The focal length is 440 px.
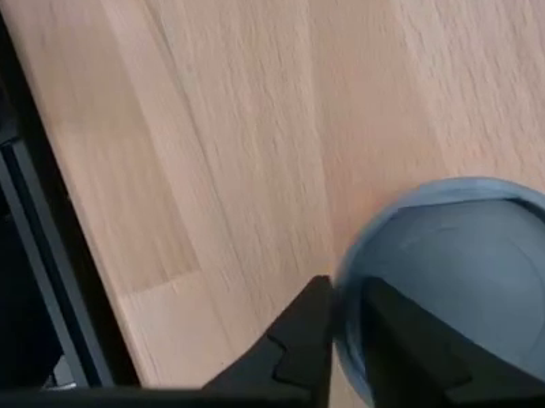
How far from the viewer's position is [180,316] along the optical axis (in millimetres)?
202

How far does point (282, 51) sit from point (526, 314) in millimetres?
106

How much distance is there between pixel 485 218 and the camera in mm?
115

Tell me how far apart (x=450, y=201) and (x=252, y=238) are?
6.2 cm

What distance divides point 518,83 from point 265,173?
8.0 centimetres

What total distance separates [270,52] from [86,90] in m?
0.109

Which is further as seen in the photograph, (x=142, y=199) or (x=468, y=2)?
(x=142, y=199)

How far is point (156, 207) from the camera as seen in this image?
8.00 inches

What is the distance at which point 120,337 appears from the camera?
211 millimetres

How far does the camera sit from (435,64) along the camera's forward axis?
0.425 ft

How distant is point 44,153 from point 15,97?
2.8 cm

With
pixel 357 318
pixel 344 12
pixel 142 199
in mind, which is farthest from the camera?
pixel 142 199

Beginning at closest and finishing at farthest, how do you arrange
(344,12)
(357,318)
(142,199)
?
(357,318) → (344,12) → (142,199)

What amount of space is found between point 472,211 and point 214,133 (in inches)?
3.24

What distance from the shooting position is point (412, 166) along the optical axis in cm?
13.2

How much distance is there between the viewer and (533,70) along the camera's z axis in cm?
12.3

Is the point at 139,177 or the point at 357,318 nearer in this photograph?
the point at 357,318

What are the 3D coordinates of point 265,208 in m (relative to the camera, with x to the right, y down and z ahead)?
(-0.002, 0.002, 0.142)

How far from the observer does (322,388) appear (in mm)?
63

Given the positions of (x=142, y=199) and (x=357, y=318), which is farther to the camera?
(x=142, y=199)

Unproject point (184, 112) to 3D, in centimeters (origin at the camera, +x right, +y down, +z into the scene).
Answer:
(-3.8, -4.0, 19.8)

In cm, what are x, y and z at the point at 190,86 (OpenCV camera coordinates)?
(-2.6, -3.8, 14.8)

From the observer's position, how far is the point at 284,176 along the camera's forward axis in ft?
0.462
